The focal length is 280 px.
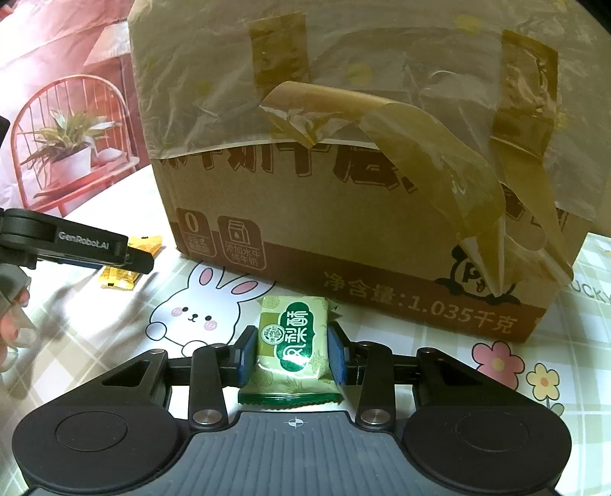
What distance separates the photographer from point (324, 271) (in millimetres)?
193

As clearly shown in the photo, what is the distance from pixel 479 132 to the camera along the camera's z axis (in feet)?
0.330

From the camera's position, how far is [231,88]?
5.38 inches

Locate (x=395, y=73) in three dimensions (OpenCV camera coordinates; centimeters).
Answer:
(4.6, -8.8, 10.2)

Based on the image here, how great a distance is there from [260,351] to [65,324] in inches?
7.87

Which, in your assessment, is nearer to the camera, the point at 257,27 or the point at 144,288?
the point at 257,27

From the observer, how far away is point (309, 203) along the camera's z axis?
0.545 feet

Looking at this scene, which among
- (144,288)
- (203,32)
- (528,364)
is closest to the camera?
(203,32)

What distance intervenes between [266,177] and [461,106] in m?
0.117

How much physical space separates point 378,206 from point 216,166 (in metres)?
0.107

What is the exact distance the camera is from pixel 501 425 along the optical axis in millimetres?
44

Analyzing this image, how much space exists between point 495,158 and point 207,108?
0.163 m

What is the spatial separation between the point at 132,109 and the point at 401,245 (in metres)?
0.913

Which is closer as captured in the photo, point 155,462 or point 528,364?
point 155,462

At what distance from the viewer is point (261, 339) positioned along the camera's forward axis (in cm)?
12.6

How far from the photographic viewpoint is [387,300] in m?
0.183

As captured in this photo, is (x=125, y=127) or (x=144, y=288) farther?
(x=125, y=127)

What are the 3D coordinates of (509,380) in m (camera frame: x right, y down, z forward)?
(0.142, 0.075, 0.136)

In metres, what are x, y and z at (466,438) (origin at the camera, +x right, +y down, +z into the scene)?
(0.036, 0.036, 0.043)

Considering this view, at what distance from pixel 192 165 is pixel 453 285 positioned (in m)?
0.190

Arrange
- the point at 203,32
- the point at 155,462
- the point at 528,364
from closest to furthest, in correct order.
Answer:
the point at 155,462 → the point at 203,32 → the point at 528,364

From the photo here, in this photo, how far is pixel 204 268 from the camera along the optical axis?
0.777 ft

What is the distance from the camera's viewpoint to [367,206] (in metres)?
0.150
